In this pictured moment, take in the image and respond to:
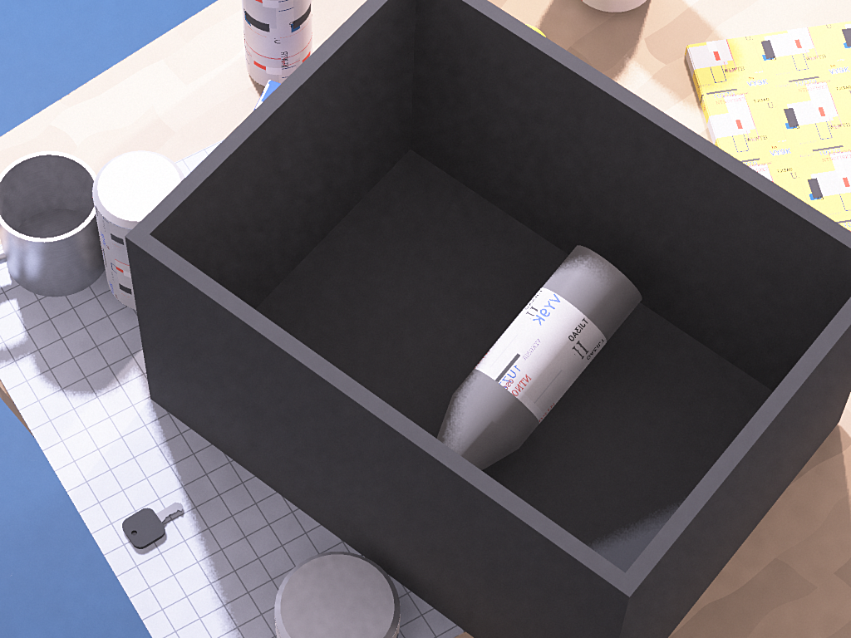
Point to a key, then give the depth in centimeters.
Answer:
[148,525], 163.7 centimeters

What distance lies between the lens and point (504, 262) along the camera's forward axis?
5.758 ft

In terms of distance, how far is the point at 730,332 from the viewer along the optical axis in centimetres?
168.6

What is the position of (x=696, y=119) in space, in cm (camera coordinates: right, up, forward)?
(21.2, 15.7, 183.2)

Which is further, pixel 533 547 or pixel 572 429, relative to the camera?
pixel 572 429

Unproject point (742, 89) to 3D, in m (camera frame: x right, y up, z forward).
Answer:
(0.249, 0.180, 1.833)

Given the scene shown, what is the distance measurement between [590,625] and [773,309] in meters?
0.30

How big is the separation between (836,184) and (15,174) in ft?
2.03

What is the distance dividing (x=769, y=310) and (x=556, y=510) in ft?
0.68

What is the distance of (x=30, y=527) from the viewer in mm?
2364

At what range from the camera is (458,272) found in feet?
5.74

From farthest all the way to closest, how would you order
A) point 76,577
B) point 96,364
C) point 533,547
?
1. point 76,577
2. point 96,364
3. point 533,547

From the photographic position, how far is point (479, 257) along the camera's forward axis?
175.7cm

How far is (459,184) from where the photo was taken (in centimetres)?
178.9

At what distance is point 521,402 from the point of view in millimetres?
1615

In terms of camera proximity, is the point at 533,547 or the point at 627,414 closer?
the point at 533,547

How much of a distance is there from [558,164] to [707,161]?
156 mm

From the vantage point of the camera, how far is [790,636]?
5.294 feet
